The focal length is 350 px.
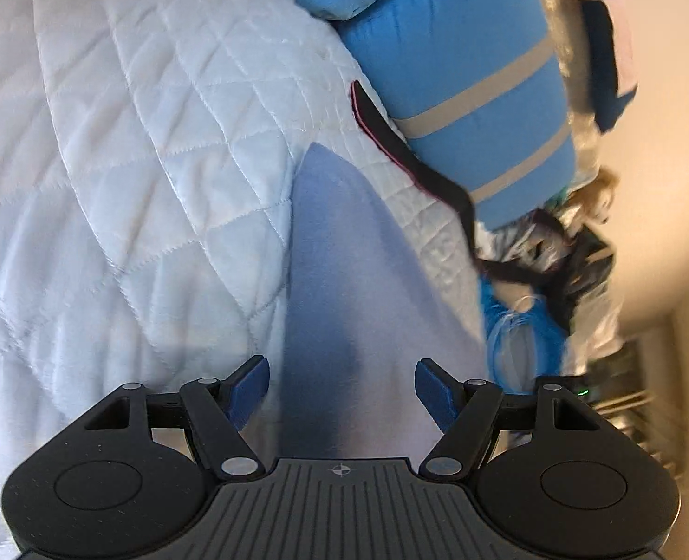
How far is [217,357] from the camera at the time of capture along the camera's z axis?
0.136 m

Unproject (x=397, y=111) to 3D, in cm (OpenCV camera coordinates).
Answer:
(7.7, -24.4, 45.5)

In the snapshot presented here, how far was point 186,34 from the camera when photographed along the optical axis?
155mm

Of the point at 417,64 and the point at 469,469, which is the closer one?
the point at 469,469

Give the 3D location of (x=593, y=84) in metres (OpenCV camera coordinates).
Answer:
(0.535, -0.422, 0.505)

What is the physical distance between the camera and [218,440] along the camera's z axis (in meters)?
0.067

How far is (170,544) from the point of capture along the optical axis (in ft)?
0.119

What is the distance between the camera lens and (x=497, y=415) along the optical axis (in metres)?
0.084

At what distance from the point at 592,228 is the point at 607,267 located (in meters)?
0.211

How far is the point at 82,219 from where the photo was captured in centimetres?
9.5

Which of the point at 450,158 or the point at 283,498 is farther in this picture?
the point at 450,158

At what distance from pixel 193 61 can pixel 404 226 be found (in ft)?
1.052

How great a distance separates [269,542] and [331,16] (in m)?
0.442

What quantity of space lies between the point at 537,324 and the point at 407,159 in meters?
0.577

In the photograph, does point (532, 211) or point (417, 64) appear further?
point (532, 211)

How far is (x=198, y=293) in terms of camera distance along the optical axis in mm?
135

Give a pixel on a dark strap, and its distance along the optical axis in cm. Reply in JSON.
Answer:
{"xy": [389, 139], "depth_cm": 41.6}

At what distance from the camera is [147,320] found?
11.2 cm
